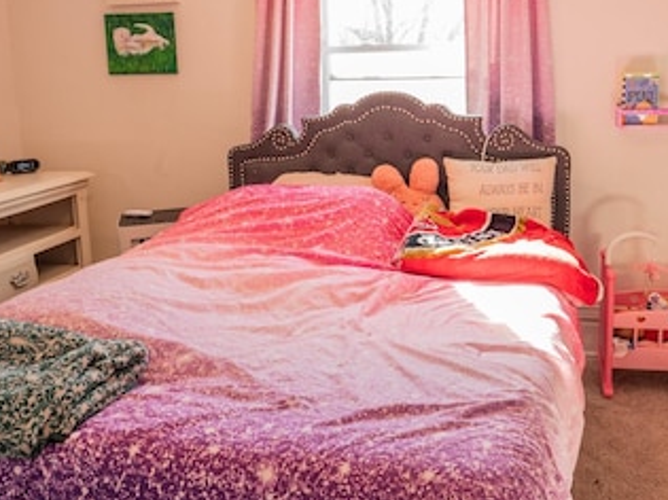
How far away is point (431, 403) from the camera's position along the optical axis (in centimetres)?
173

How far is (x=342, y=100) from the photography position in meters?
3.82

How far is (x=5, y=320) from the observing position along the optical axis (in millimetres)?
2095

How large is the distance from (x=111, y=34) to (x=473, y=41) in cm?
184

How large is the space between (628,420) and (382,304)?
3.98 feet

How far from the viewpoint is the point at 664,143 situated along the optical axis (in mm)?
3324

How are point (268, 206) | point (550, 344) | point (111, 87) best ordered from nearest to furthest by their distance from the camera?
1. point (550, 344)
2. point (268, 206)
3. point (111, 87)

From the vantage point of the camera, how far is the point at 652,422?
2.95 m

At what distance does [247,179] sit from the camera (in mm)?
3700

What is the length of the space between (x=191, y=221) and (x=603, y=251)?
71.3 inches

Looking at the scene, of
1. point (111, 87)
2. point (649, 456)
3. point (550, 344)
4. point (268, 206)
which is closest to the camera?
point (550, 344)

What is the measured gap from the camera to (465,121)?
3.39 metres

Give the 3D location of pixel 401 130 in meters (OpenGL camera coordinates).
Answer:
(0.31, 0.55, -3.49)

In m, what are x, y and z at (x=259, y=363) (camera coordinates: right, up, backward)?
(-0.19, -0.29, -2.03)

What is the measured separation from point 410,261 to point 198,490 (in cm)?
139

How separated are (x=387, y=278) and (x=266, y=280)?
1.35 ft

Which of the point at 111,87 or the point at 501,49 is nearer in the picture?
the point at 501,49

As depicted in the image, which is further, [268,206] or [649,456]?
[268,206]

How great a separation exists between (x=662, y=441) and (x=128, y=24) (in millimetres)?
3099

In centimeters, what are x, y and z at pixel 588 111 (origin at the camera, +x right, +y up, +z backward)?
(115, 63, -338)

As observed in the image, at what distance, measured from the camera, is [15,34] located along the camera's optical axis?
4.13 metres

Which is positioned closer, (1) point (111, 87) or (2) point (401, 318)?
(2) point (401, 318)

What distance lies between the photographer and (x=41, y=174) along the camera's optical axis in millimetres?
3972
